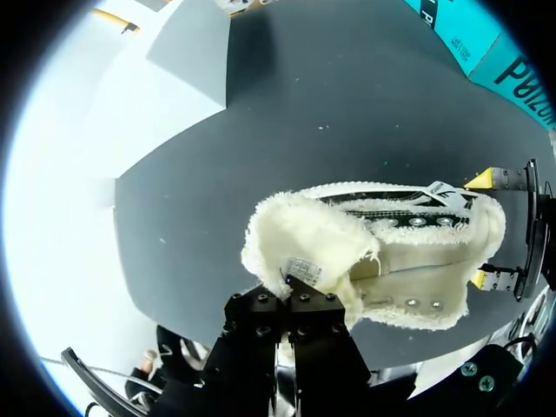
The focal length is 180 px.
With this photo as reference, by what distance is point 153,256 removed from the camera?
277mm

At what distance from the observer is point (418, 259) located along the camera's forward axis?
145 millimetres

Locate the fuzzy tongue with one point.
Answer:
[305,243]

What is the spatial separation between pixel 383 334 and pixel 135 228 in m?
0.466

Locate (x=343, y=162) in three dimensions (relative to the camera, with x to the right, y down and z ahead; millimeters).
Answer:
(61, -51, 173)

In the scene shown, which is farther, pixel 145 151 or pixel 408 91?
pixel 145 151

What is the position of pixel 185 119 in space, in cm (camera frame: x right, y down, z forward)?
(-13.7, -13.2, 20.6)

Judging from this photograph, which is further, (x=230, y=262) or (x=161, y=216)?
(x=161, y=216)

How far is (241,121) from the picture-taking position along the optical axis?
20.6 centimetres

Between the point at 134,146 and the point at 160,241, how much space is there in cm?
17.3

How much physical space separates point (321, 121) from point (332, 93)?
4.0 centimetres

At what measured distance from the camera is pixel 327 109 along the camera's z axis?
0.174 metres

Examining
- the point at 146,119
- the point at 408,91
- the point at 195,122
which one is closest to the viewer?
the point at 408,91

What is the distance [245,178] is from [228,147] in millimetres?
49

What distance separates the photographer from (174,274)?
0.848 ft

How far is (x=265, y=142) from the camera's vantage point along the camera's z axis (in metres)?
0.197

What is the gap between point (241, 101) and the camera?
20.5 centimetres

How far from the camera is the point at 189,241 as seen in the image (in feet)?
0.786
